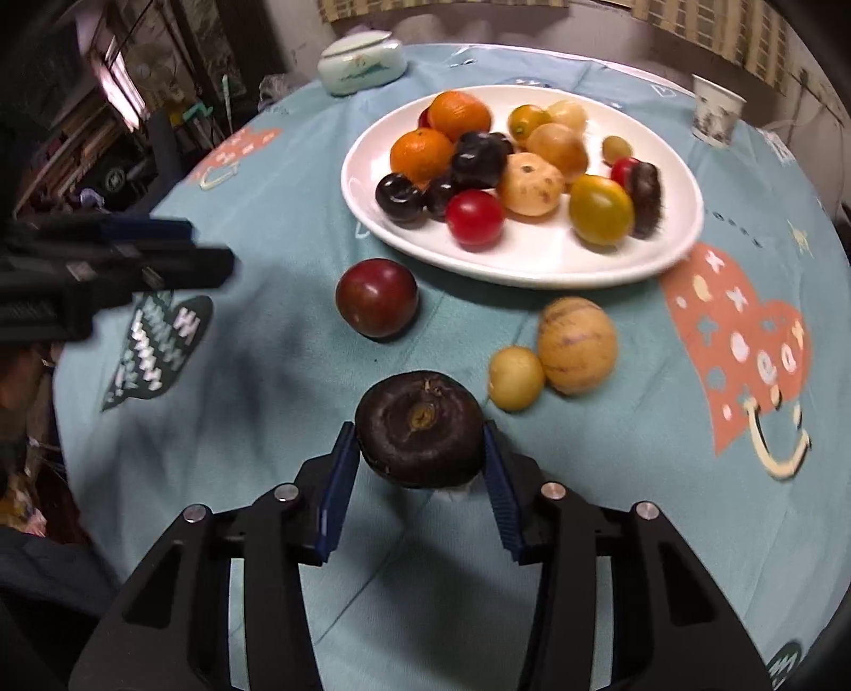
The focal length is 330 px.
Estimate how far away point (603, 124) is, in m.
0.205
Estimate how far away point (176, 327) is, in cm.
20.7
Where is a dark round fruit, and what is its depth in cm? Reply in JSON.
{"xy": [418, 423], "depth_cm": 10.7}
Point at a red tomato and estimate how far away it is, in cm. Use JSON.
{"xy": [474, 214], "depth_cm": 15.8}
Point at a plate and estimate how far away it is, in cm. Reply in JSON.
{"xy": [533, 255], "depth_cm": 16.9}
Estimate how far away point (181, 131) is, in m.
1.730
